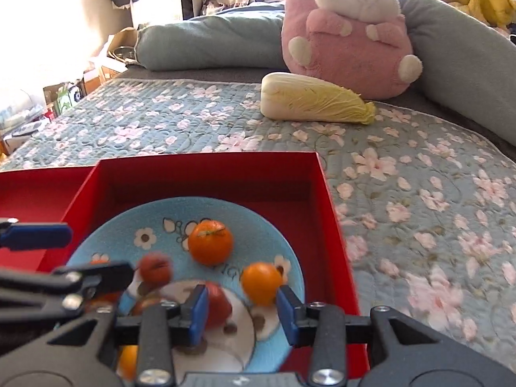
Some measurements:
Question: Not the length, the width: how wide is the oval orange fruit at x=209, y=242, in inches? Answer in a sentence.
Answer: The real-world width of the oval orange fruit at x=209, y=242 is close to 1.5 in.

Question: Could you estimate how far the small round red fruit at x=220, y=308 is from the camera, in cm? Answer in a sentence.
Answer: The camera is separated from the small round red fruit at x=220, y=308 by 20.9 cm.

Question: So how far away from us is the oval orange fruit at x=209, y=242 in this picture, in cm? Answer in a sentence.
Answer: Along the camera's viewing axis, the oval orange fruit at x=209, y=242 is 24.5 cm out.

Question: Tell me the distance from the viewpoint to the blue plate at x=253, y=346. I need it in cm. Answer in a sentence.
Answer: The distance from the camera to the blue plate at x=253, y=346 is 20.2 cm.

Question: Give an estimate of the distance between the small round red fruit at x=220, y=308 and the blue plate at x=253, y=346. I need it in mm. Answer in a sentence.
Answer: Going straight from the small round red fruit at x=220, y=308 to the blue plate at x=253, y=346 covers 37 mm.

